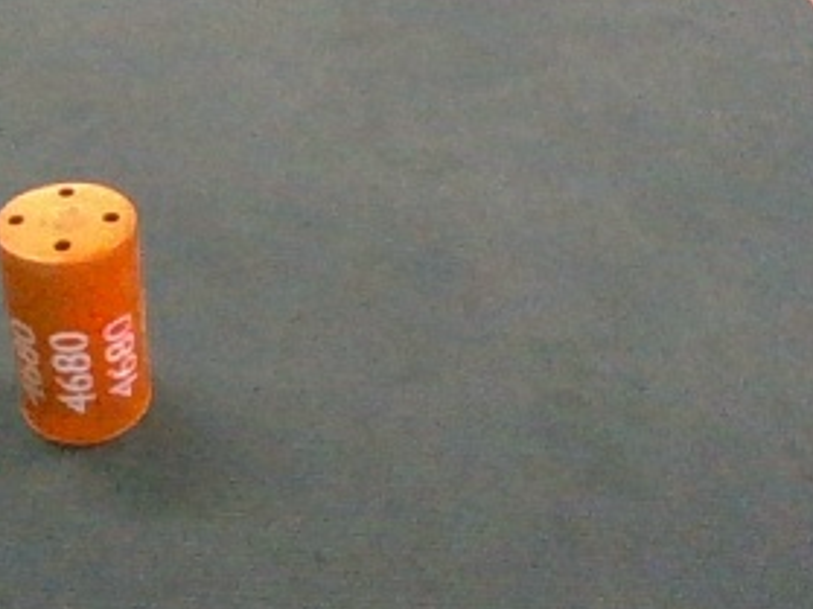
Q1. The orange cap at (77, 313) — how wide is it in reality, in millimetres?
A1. Approximately 44 millimetres

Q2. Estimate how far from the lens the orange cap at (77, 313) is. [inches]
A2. Approximately 14.7 inches

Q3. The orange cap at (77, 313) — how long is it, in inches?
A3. Approximately 3.5 inches

